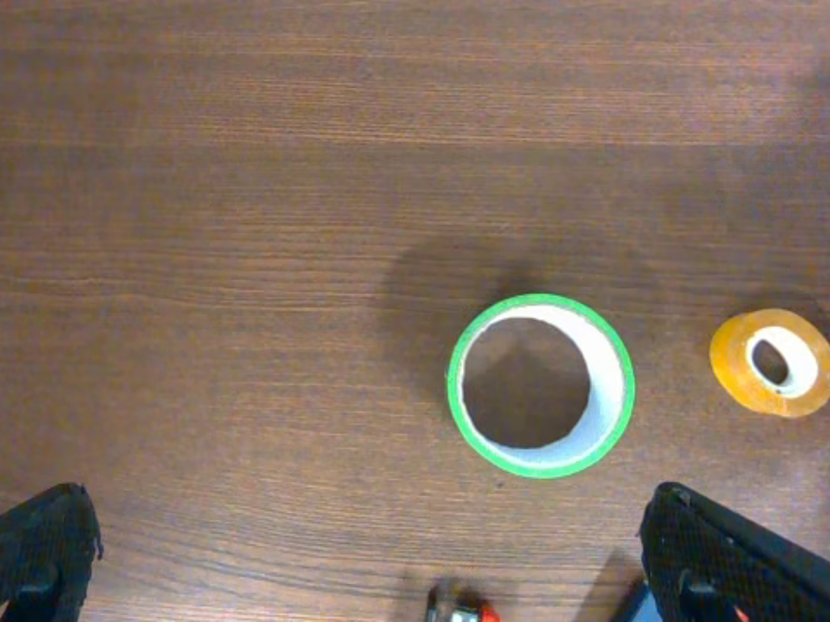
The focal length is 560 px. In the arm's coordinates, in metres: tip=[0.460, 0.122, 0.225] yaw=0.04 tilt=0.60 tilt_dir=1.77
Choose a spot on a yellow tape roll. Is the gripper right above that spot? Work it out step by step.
Yellow tape roll: at (792, 398)
Spot straight below the gripper: (418, 426)
Error right in the image ≈ 0.196 m
Error up in the image ≈ 0.017 m
Image right, in the arm's axes = (cos(yaw), sin(yaw)) = (cos(0.04), sin(0.04)) = (0.999, 0.040)
Image up, in the arm's axes = (-sin(yaw), cos(yaw)) = (-0.040, 0.999)
Move = error right * image right + error up * image up = 0.196 * (0.999, 0.040) + 0.017 * (-0.040, 0.999) = (0.195, 0.025) m
Goal = tip + move = (0.460, 0.122) + (0.195, 0.025) = (0.655, 0.147) m
Distance to move = sqrt(0.195^2 + 0.025^2) = 0.197 m
Lined up (within 0.02 m)? 0.197 >= 0.02, so no
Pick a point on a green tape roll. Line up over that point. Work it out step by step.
Green tape roll: at (566, 456)
Spot straight below the gripper: (418, 426)
Error right in the image ≈ 0.074 m
Error up in the image ≈ -0.012 m
Image right, in the arm's axes = (cos(yaw), sin(yaw)) = (cos(0.04), sin(0.04)) = (0.999, 0.040)
Image up, in the arm's axes = (-sin(yaw), cos(yaw)) = (-0.040, 0.999)
Move = error right * image right + error up * image up = 0.074 * (0.999, 0.040) + (-0.012) * (-0.040, 0.999) = (0.074, -0.009) m
Goal = tip + move = (0.460, 0.122) + (0.074, -0.009) = (0.534, 0.113) m
Distance to move = sqrt(0.074^2 + (-0.009)^2) = 0.075 m
Already lined up (within 0.02 m)? 0.075 >= 0.02, so no
